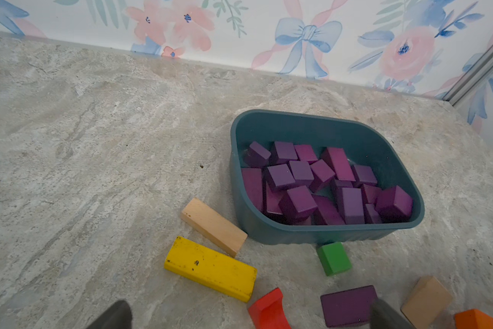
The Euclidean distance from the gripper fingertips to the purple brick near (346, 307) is 8.3 in.
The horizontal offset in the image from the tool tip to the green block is 3.7 in right.
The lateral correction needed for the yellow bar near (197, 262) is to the left.
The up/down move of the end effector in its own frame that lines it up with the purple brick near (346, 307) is 6.0 in down.
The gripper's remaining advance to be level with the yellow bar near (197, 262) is 4.8 in.
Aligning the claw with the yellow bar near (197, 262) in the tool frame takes 2.1 in left and 4.2 in down.
